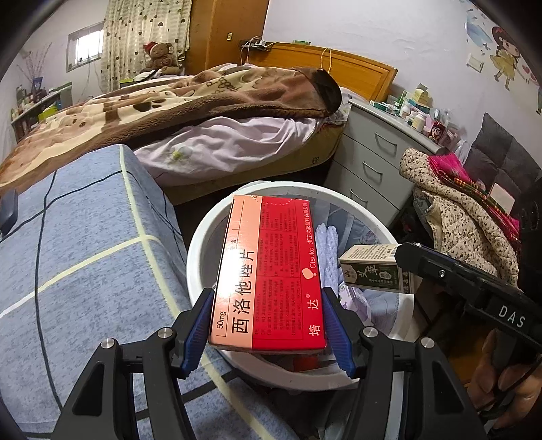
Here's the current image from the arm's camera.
**Question:** Is the spot at pixel (90, 209) more than 42 cm from where the picture was taken? True or false?
**Answer:** false

**Question:** how much further back is the spot at pixel (370, 171) compared to the round white plastic waste bin @ (203, 250)
**Answer:** 55.9 cm

**Question:** how far is the red-and-salmon cardboard medicine box @ (271, 271) from the round white plastic waste bin @ (203, 250) in real life
**Answer:** 9.2 cm

**Question:** how far between the spot at pixel (408, 316) and the spot at pixel (169, 281)
**Answer:** 22.9 cm

**Question:** Check whether the red-and-salmon cardboard medicine box @ (271, 271) lies at a greater depth than the spot at pixel (408, 316). True or false?
**Answer:** false

**Question:** is the spot at pixel (169, 281) behind the spot at pixel (206, 370) depth-wise
True or false?
**Answer:** true

**Question:** What depth would a depth sensor at the camera report for the spot at pixel (225, 175)?
**Answer:** 55.7 cm

